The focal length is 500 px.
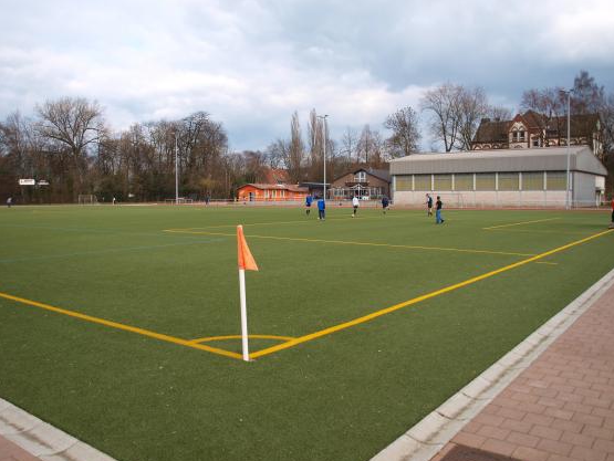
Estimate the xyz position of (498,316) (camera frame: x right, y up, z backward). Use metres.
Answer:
(2.90, -1.31, -7.59)

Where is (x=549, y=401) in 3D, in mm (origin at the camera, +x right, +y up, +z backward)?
(2184, -1546, -4515)

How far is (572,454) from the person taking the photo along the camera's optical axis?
3.61 meters

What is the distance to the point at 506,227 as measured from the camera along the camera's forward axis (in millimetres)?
26613

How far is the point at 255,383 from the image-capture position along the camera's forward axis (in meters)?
5.02

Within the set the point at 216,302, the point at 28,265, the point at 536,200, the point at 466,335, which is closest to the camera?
the point at 466,335

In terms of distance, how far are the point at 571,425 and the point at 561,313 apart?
4.07 meters

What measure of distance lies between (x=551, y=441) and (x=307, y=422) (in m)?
1.88

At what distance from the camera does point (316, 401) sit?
454 cm

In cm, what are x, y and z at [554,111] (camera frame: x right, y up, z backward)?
(3666, 1766, -7395)

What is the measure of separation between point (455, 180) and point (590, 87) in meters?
25.7

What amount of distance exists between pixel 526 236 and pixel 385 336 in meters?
17.0

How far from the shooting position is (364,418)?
4.21m

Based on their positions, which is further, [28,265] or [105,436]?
[28,265]

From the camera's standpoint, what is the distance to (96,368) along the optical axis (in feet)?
18.1

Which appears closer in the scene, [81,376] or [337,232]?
[81,376]

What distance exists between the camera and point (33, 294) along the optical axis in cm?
965

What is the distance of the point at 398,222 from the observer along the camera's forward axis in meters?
30.8

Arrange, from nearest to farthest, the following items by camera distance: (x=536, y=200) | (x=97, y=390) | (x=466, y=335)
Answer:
(x=97, y=390) < (x=466, y=335) < (x=536, y=200)

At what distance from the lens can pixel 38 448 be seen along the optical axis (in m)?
3.82

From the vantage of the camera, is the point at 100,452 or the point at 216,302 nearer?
the point at 100,452

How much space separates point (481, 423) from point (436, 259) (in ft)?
33.8

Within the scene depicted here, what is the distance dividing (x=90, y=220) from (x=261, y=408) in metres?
33.8
